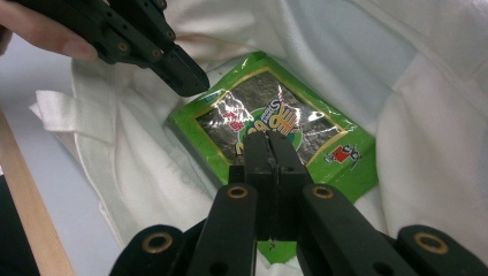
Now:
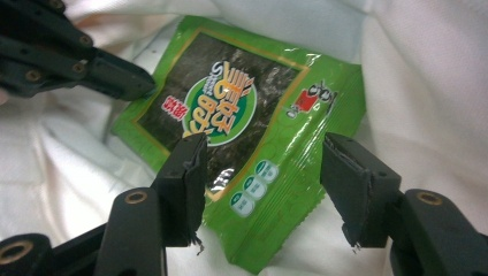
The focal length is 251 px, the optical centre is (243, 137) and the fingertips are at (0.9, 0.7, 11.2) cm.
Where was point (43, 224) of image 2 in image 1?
[110, 178]
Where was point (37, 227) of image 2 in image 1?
[106, 175]
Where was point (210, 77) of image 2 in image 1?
[267, 109]
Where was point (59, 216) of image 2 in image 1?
[118, 175]
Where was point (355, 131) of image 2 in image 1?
[369, 188]
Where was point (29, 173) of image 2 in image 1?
[107, 134]
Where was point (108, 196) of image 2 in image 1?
[165, 171]
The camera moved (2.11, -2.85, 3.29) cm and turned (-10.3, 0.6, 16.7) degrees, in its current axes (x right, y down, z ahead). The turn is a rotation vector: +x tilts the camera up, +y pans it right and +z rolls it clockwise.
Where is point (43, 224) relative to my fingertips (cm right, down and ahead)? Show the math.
In image 1: (110, 178)
Lens distortion: small
Without the rotation = (110, 178) rotated by (10.3, -0.6, -16.7) degrees = (121, 169)
Shift in x = 121 − 43 = 78 px
Pixels from centre = 121 − 243 = -122 px
Depth = (focal length × move right − pixels from centre × move ahead) ÷ shift = (251 × 2.11 − (-122) × 3.29) ÷ 78 = (529.61 − (-401.38)) ÷ 78 = 930.99 ÷ 78 = 11.9 cm
Right of the camera = (x − centre x) × depth ÷ focal length = (43 − 243) × 11.9 ÷ 251 = -9.5 cm
Down from the camera = (y − centre y) × depth ÷ focal length = (224 − 137) × 11.9 ÷ 251 = 4.1 cm
From the fingertips = (right, down, depth) − fingertips = (-9.5, 4.1, 11.9) − (0.9, 0.7, 11.2) = (-10.4, 3.4, 0.7) cm
If I closed now, would that point be between the fingertips? no
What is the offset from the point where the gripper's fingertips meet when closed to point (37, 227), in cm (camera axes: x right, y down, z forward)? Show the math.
In image 1: (106, 175)
Lens distortion: small
Without the rotation = (106, 175) rotated by (10.3, -0.6, -16.7) degrees = (116, 168)
Shift in x = 116 − 37 = 79 px
Pixels from centre = 116 − 243 = -127 px
Depth = (focal length × move right − pixels from centre × move ahead) ÷ shift = (251 × 2.11 − (-127) × 3.29) ÷ 79 = (529.61 − (-417.83)) ÷ 79 = 947.44 ÷ 79 = 12.0 cm
Right of the camera ≈ -10.0 cm
Down from the camera ≈ 4.3 cm
From the fingertips = (right, down, depth) − fingertips = (-10.0, 4.3, 12.0) − (0.9, 0.7, 11.2) = (-10.9, 3.6, 0.8) cm
If I closed now, would that point be between the fingertips? no
